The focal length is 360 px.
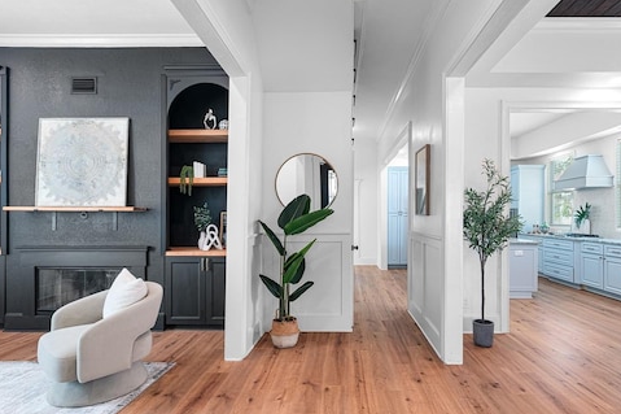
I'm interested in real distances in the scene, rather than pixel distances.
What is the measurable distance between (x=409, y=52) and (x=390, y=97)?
1578mm

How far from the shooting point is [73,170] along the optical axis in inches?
161

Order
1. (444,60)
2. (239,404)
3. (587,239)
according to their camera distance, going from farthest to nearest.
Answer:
(587,239), (444,60), (239,404)

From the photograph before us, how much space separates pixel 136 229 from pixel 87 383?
1.87 m

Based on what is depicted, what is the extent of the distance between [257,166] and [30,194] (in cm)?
255

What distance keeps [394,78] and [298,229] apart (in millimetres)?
2752

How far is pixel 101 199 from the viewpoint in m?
4.03

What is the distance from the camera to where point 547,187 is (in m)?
7.39

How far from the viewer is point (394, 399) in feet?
7.69

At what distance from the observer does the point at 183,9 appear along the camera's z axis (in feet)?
7.06

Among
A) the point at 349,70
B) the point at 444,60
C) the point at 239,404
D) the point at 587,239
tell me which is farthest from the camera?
the point at 587,239

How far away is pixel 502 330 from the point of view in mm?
3657

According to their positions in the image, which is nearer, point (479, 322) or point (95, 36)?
point (479, 322)

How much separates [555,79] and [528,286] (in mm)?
3163

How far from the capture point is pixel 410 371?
2.76m

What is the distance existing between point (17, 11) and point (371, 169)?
6.94m

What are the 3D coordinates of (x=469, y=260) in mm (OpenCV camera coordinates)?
(1773, 589, 3795)

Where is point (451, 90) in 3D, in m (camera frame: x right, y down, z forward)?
(1.20, -0.98, 2.93)

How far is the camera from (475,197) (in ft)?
11.3

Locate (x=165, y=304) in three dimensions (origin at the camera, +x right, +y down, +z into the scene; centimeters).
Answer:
(-153, 105, 400)

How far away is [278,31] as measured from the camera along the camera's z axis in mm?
3421

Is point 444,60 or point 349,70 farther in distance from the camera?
point 349,70

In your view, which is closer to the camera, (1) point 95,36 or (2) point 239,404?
(2) point 239,404
